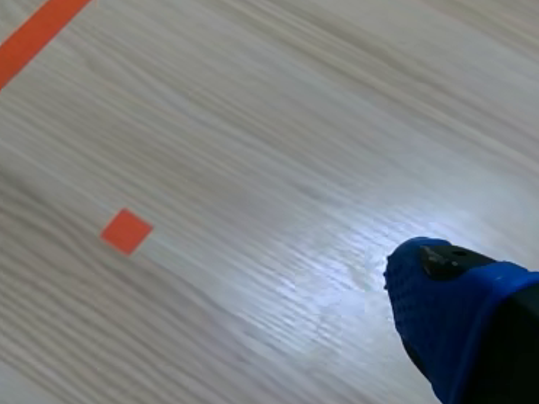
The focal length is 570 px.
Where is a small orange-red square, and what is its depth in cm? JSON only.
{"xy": [125, 231], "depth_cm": 29.8}
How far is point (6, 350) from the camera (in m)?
0.27
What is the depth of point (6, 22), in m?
0.34
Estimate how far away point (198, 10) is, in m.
0.36
